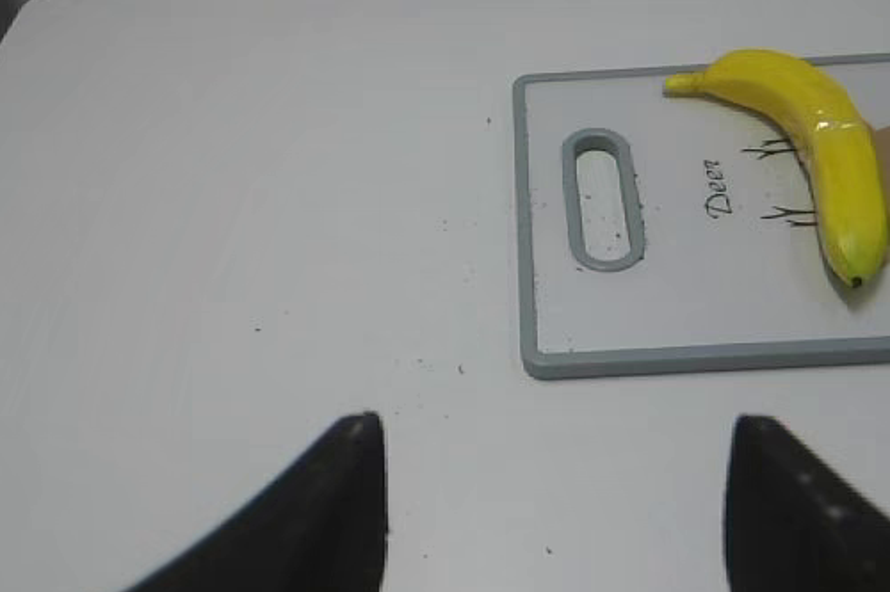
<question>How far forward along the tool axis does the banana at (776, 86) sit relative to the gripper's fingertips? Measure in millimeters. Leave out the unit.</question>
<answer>394</answer>
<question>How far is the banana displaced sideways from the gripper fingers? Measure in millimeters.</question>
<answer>129 right</answer>
